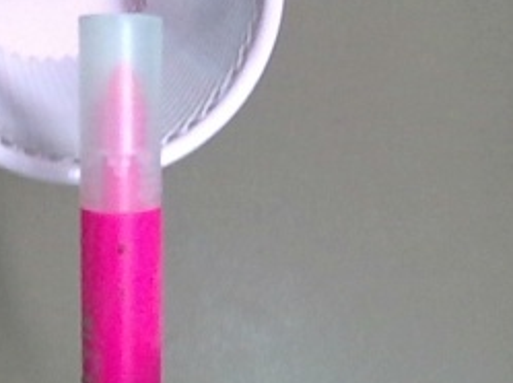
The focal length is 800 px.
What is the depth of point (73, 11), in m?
0.270
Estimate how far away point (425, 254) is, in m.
0.364
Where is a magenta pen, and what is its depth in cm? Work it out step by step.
Pixel: (120, 44)
Edges: (83, 330), (161, 330)
Span in the image = 161 − 83 = 78 px
Real span ≈ 1.5 cm
Depth = focal length × real span / span in the image = 800 × 1.5 / 78 = 15.4 cm
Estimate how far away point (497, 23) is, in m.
0.329
